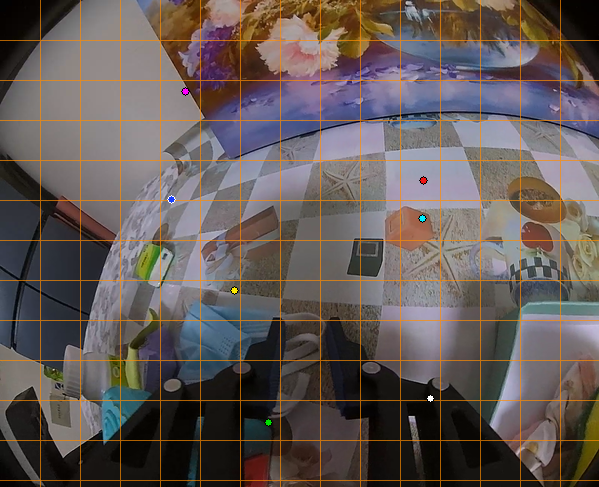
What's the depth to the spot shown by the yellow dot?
Estimated at 17.6 centimetres.
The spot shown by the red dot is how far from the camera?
Approximately 13.7 centimetres.
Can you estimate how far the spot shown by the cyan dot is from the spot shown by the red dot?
Just about 3.3 centimetres.
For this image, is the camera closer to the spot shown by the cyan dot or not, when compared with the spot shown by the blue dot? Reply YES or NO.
YES
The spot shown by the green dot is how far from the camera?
11.9 centimetres from the camera.
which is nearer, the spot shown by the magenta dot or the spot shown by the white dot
The spot shown by the white dot.
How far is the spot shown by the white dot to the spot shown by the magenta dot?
Around 47.9 centimetres, point to point.
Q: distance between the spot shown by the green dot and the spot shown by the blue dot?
Around 37.0 centimetres.
